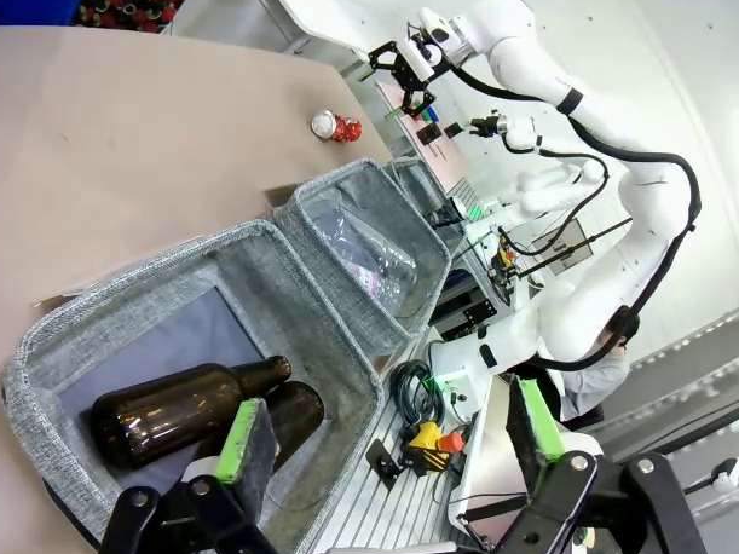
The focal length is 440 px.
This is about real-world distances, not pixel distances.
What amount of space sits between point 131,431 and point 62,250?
164mm

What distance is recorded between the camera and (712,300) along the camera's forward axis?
3.252 meters

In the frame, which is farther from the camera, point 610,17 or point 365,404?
point 610,17

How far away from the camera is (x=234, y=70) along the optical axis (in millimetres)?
644

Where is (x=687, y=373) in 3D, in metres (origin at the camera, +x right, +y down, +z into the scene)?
(2.850, 0.848, 3.134)

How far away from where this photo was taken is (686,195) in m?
0.604

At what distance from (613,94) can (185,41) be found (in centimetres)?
350.3

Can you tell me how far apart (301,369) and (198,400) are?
0.173 meters

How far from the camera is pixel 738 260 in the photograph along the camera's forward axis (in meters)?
3.004

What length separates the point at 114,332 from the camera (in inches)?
11.84

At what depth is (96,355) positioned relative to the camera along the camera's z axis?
0.915 feet

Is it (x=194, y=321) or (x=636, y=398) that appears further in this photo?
(x=636, y=398)

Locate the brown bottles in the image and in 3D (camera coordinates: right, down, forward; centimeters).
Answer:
[191,411], at (-12.5, 9.4, 28.0)

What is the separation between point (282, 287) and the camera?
430 millimetres

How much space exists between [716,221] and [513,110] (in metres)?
2.087

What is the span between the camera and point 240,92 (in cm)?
63.1

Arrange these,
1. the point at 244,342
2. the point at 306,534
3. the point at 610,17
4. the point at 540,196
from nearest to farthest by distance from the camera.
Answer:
the point at 306,534, the point at 244,342, the point at 540,196, the point at 610,17

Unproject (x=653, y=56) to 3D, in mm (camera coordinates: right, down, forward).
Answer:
(2290, -1797, 2694)
